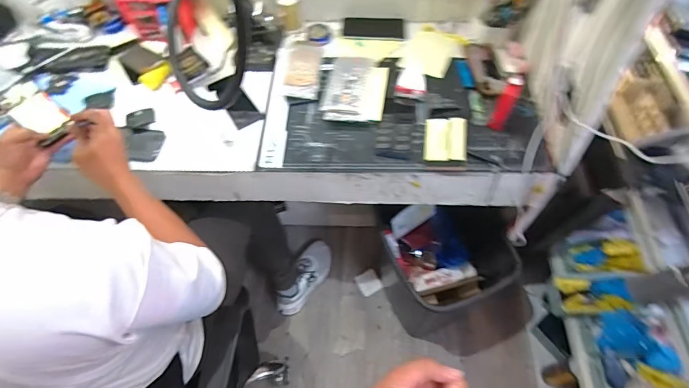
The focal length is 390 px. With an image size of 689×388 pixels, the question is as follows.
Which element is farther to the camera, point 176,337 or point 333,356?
point 333,356

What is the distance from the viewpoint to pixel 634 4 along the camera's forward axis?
1.675 ft

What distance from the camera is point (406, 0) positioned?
94.9 cm

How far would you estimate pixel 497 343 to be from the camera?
1.328m

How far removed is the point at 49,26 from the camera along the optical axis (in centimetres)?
96.1

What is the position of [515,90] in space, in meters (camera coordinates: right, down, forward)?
(0.324, -0.196, 0.733)

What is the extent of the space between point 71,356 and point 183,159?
0.406 m

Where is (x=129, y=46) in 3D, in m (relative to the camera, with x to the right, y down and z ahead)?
(-0.513, -0.352, 0.947)

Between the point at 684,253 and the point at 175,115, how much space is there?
1.362 metres

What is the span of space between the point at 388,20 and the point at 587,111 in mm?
548

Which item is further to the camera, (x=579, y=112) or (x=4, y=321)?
(x=579, y=112)

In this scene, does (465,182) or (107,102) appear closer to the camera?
(465,182)

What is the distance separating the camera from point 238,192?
825mm

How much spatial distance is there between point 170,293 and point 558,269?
1026 millimetres

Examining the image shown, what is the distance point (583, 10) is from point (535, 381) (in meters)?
1.090

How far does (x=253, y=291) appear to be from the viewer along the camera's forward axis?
1412 millimetres

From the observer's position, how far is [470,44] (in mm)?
908

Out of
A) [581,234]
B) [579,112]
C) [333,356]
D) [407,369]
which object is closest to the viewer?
[407,369]

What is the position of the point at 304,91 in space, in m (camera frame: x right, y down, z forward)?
(-0.087, -0.223, 0.855)

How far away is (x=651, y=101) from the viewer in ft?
3.021

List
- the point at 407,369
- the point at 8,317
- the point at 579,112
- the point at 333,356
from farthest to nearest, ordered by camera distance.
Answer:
the point at 333,356 → the point at 579,112 → the point at 8,317 → the point at 407,369

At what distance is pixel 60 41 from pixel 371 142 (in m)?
0.814

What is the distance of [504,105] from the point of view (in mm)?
754
